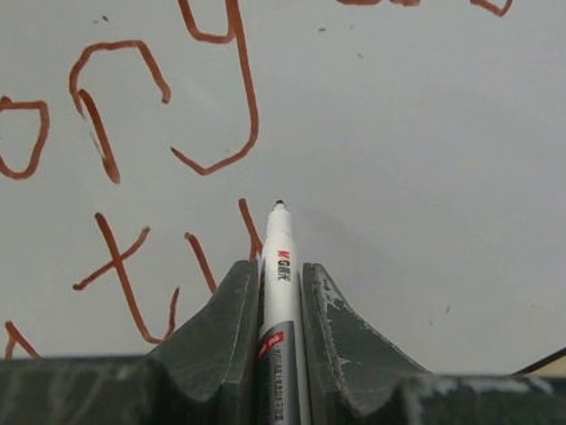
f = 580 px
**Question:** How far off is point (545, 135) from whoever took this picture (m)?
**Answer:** approx. 0.238 m

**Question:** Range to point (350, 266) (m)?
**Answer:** approx. 0.241 m

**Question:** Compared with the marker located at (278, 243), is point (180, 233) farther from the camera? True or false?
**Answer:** true

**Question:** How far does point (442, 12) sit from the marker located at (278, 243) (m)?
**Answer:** approx. 0.113 m

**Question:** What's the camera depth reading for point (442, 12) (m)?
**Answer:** approx. 0.203 m

